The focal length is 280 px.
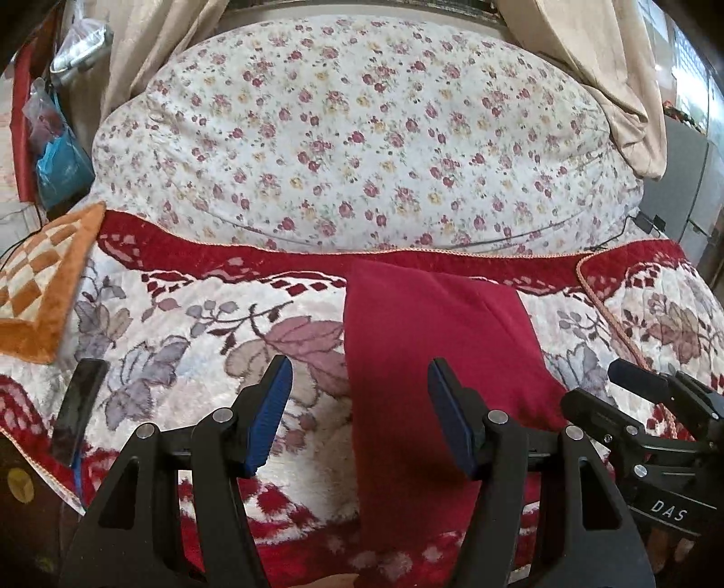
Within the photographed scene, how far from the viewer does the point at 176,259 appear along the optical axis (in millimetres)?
447

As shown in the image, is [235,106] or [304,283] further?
[235,106]

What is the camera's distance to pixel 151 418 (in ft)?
0.655

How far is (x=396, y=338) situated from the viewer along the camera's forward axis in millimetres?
222

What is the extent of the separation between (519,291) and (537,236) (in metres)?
0.192

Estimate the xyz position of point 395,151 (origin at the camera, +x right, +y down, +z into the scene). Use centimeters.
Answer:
(7.0, -27.4, 47.4)

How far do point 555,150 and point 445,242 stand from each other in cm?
40.8

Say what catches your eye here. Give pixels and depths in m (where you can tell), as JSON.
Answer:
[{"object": "floral plush blanket", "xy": [181, 344], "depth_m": 0.278}, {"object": "dark phone", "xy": [79, 407]}, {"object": "big flowered white cushion", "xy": [362, 149], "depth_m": 0.471}, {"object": "dark red garment", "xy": [435, 344], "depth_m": 0.214}, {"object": "orange checkered mat", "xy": [41, 281]}]

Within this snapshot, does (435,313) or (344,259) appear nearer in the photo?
(435,313)

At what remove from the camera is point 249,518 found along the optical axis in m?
0.157

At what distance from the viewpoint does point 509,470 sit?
0.051 meters

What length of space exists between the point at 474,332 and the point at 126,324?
0.459 metres

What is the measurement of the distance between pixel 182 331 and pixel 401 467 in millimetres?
290

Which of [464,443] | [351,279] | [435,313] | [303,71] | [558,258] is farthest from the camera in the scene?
[558,258]

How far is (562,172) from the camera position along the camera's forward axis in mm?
501

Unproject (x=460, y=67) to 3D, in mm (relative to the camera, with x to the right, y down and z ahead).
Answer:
(216, -485, 411)

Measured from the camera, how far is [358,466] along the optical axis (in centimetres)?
16.5

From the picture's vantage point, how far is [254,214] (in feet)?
1.594
